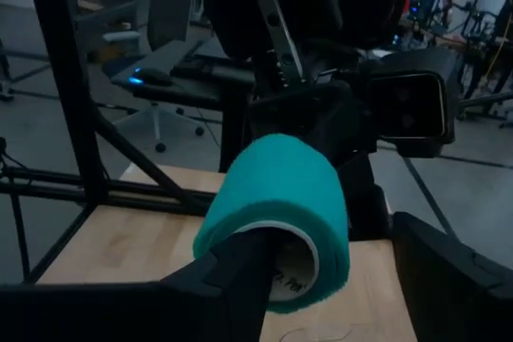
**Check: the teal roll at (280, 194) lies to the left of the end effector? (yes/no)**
Yes

